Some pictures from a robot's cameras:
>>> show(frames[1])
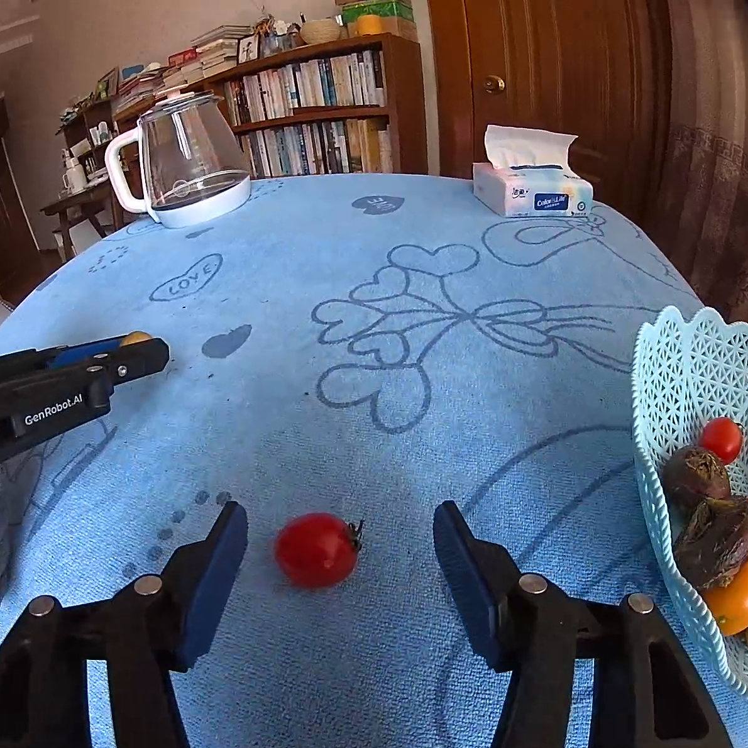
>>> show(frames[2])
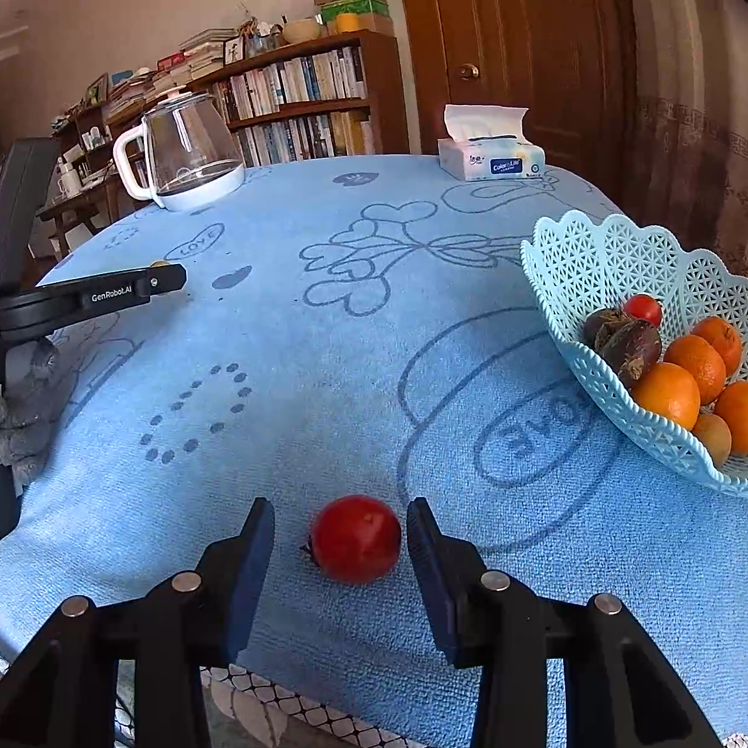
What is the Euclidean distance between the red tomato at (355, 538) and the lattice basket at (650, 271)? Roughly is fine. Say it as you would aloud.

Twenty-six centimetres.

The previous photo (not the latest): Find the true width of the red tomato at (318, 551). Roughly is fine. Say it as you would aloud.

Three centimetres.

